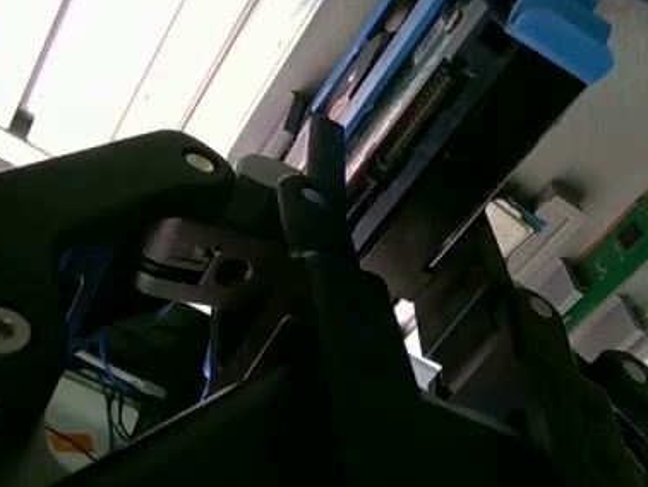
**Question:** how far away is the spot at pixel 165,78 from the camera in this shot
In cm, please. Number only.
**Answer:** 27.6

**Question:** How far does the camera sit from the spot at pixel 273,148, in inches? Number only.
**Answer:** 10.9

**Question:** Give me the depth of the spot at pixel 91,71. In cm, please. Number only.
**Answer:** 27.7

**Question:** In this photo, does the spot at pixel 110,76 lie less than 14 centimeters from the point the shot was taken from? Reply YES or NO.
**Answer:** NO

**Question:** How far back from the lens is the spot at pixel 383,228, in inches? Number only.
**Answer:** 5.8

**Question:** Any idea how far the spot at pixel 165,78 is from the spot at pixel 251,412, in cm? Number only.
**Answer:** 22.5

